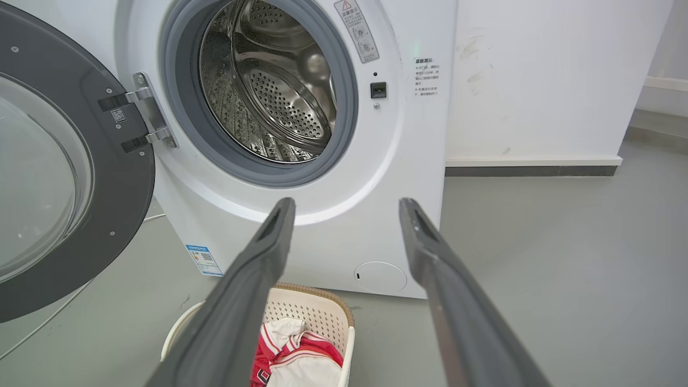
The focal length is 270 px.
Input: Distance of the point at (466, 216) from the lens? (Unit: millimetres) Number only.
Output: 851
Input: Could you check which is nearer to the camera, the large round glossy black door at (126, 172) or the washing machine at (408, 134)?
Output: washing machine
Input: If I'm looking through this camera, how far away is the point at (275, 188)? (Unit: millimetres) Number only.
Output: 528
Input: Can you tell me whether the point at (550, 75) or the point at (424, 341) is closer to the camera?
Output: point at (424, 341)
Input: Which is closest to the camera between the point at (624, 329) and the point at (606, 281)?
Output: point at (624, 329)
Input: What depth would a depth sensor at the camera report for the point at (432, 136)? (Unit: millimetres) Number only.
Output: 384
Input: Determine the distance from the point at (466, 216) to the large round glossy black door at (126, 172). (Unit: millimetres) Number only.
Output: 877
